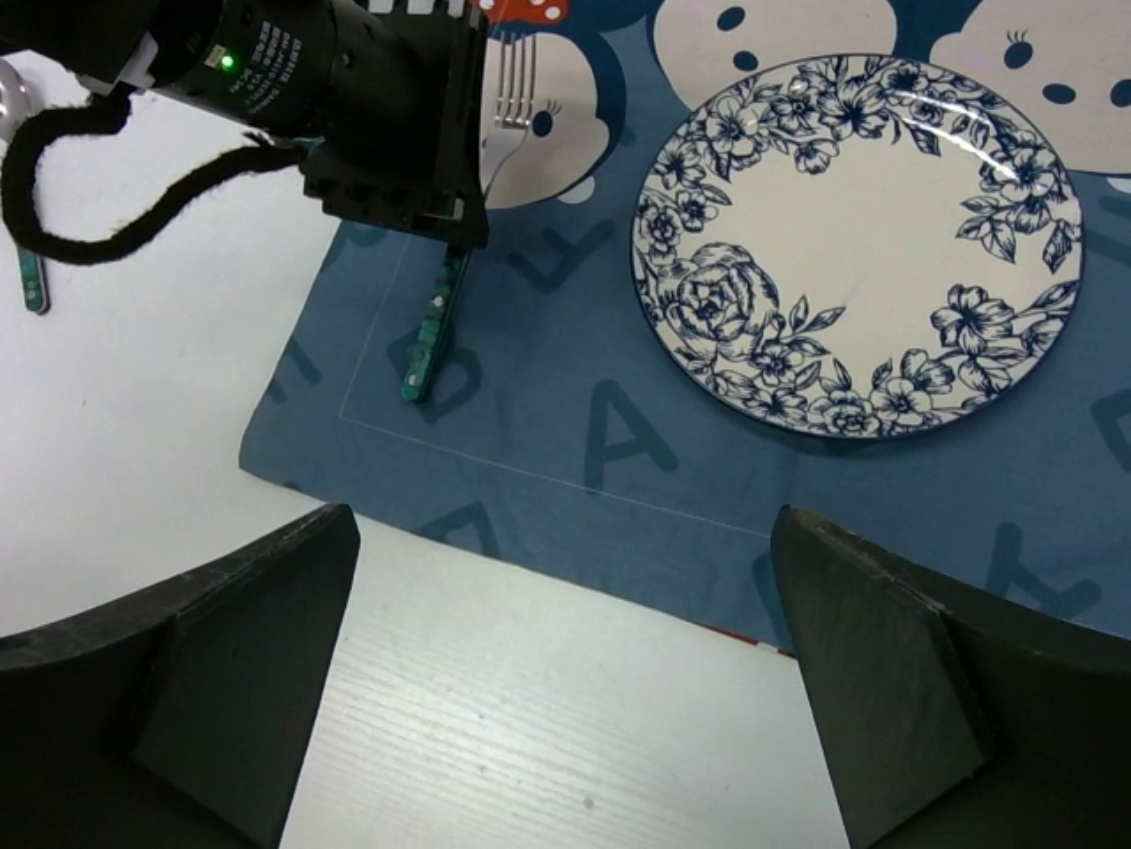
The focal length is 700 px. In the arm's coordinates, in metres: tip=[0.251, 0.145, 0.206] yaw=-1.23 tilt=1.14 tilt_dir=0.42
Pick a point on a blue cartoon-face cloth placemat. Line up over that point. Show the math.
Blue cartoon-face cloth placemat: pixel (562, 455)
Where the gripper would land: (640, 577)
Gap right in the image ≈ -0.038 m
Gap up in the image ≈ 0.063 m
Image right, in the arm's axes = (cos(yaw), sin(yaw)) = (cos(-1.23), sin(-1.23)) = (0.334, -0.942)
Image up, in the arm's axes = (-sin(yaw), cos(yaw)) = (0.942, 0.334)
Move = gap right * image right + gap up * image up = -0.038 * (0.334, -0.942) + 0.063 * (0.942, 0.334) = (0.047, 0.057) m
Target = tip + move = (0.251, 0.145) + (0.047, 0.057) = (0.298, 0.202) m
Distance to move = sqrt(0.047^2 + 0.057^2) = 0.074 m
Lined up before the move (within 0.02 m)? 0.074 >= 0.02, so no
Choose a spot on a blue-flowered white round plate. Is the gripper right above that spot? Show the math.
Blue-flowered white round plate: pixel (857, 225)
Where the gripper would land: (640, 577)
Gap right in the image ≈ 0.120 m
Gap up in the image ≈ 0.178 m
Image right, in the arm's axes = (cos(yaw), sin(yaw)) = (cos(-1.23), sin(-1.23)) = (0.334, -0.942)
Image up, in the arm's axes = (-sin(yaw), cos(yaw)) = (0.942, 0.334)
Move = gap right * image right + gap up * image up = 0.120 * (0.334, -0.942) + 0.178 * (0.942, 0.334) = (0.208, -0.054) m
Target = tip + move = (0.251, 0.145) + (0.208, -0.054) = (0.459, 0.091) m
Distance to move = sqrt(0.208^2 + (-0.054)^2) = 0.215 m
Lined up (within 0.02 m)? 0.215 >= 0.02, so no
